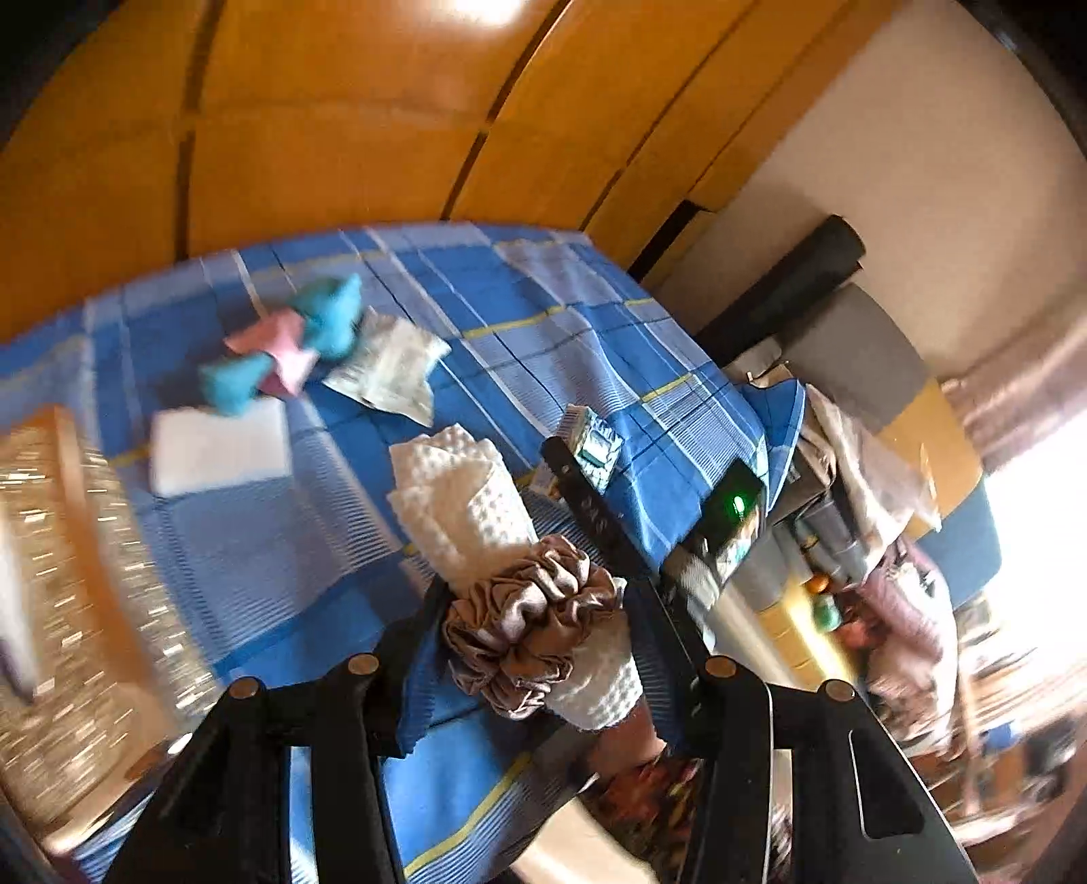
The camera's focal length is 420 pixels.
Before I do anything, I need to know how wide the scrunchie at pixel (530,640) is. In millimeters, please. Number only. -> 32
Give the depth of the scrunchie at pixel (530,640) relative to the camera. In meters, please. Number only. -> 0.100
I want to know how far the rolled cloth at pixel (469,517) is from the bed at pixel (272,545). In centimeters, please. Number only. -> 18.3
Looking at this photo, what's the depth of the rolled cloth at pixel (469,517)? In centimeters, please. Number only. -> 10.9
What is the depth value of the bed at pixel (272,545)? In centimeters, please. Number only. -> 21.5
